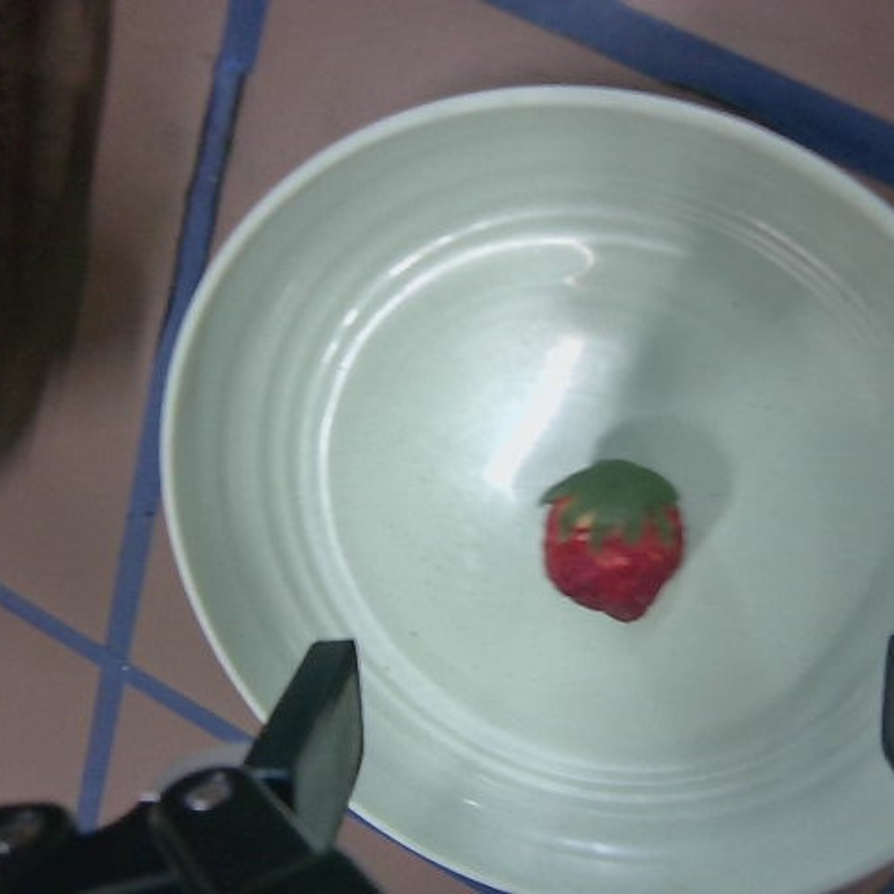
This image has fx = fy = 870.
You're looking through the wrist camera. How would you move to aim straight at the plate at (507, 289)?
The offset is 2 centimeters to the left and 6 centimeters up.
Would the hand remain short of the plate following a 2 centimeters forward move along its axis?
Yes.
